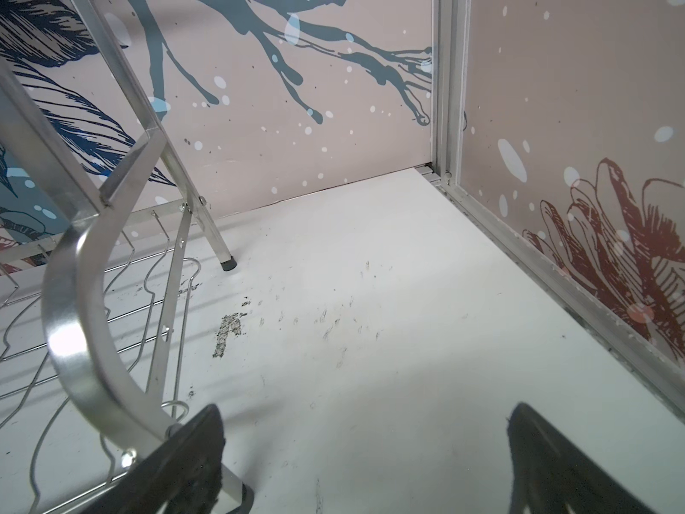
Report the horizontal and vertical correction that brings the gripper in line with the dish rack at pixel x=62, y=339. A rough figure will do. left by 10 cm; up by 2 cm
